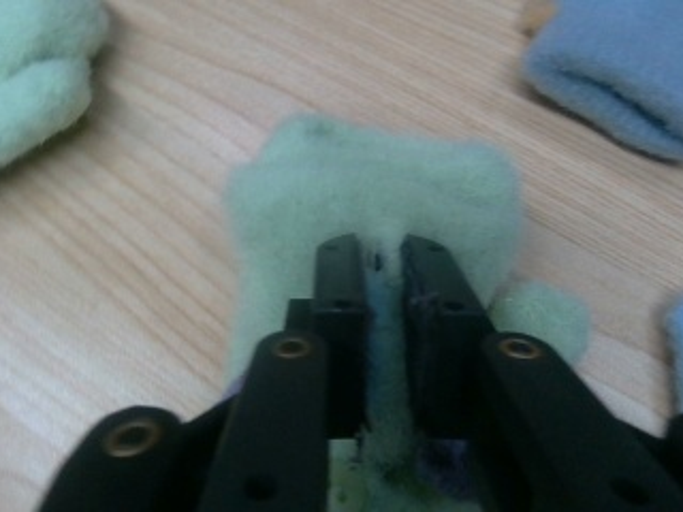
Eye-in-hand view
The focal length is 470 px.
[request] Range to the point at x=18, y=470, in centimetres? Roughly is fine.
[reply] 10
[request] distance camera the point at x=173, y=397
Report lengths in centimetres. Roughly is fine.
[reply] 11
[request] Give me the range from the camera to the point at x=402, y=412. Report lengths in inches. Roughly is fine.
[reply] 3
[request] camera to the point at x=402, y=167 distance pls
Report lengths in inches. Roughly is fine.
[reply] 4
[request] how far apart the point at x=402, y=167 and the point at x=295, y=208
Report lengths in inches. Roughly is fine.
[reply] 1
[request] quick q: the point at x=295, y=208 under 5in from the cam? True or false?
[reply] true
